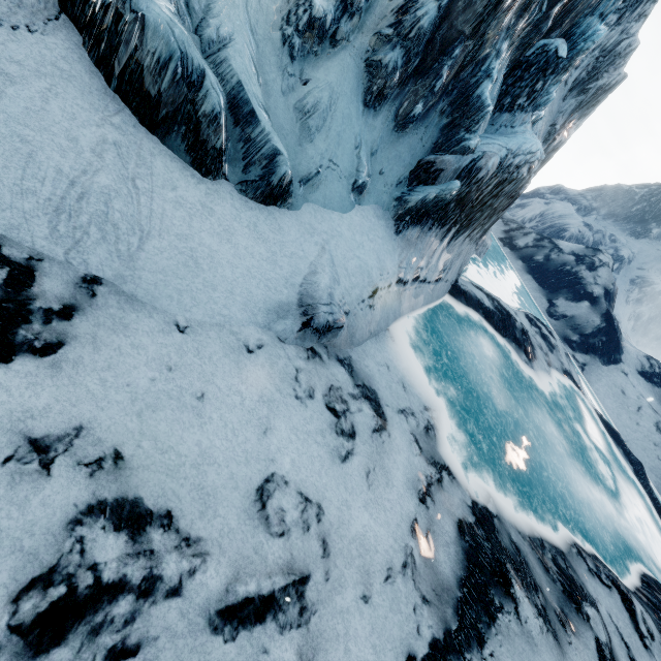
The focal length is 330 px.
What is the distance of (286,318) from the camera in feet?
22.4

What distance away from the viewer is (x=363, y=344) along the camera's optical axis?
914 cm

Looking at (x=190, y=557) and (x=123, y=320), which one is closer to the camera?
(x=190, y=557)

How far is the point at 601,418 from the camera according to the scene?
23.5 m

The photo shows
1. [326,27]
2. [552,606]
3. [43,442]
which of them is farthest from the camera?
[552,606]

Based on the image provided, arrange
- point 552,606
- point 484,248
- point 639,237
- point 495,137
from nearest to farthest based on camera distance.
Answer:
point 552,606
point 495,137
point 484,248
point 639,237

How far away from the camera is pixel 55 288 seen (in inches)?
170

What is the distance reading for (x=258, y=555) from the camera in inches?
173

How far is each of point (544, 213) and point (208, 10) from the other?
7037 centimetres

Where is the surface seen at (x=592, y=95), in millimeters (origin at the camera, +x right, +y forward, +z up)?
(15101, 19062, 13552)

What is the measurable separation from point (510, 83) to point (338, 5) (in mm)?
7188

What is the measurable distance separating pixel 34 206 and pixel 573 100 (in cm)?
2538

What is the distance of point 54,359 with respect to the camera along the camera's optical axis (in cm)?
401

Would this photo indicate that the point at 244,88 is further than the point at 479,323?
No

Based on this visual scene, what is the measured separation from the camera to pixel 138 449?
416 centimetres

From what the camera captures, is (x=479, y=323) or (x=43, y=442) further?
(x=479, y=323)

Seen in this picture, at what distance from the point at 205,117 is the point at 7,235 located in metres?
3.36

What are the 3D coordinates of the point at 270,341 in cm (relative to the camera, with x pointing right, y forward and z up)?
(-118, 645, -21)

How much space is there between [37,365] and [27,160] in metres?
2.85

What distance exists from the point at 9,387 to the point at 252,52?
6.93m

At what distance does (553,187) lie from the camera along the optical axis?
72375 mm

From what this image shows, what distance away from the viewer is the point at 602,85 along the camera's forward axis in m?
18.9

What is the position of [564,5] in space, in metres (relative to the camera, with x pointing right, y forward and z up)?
(7.04, 9.95, 9.77)
